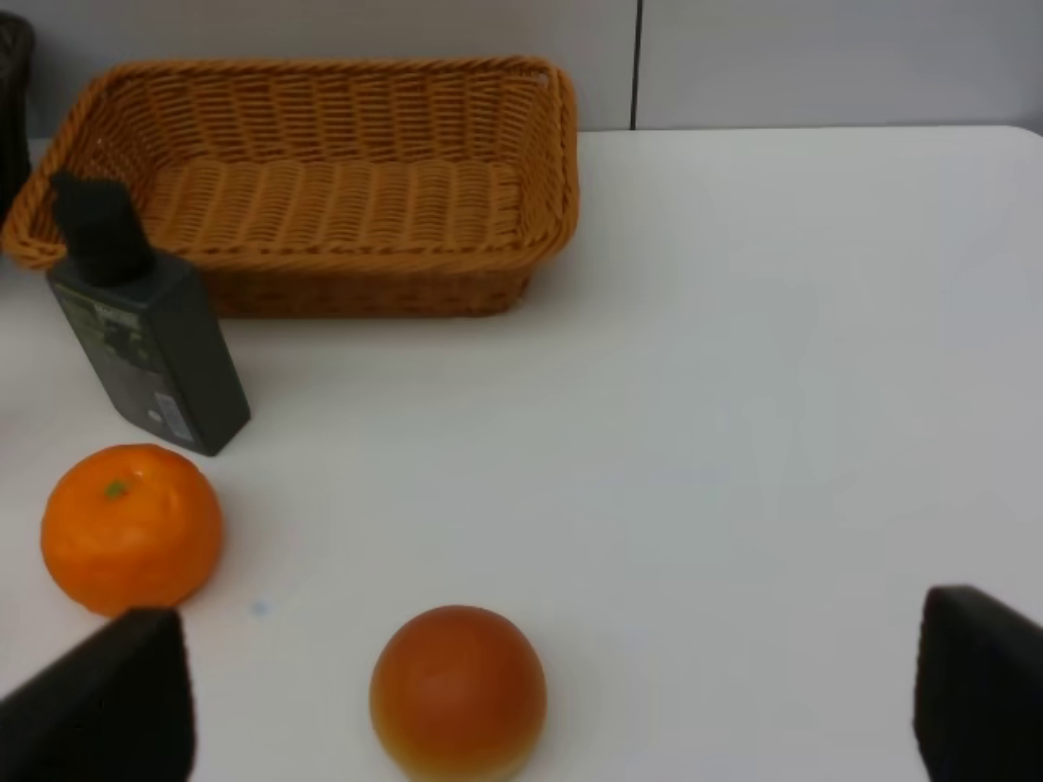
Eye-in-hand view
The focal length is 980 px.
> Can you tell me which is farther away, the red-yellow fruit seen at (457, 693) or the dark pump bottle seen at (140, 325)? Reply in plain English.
The dark pump bottle, by depth.
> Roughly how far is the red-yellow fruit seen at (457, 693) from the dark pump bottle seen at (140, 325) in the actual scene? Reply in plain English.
Around 208 mm, point to point.
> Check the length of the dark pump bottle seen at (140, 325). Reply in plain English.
Approximately 148 mm.
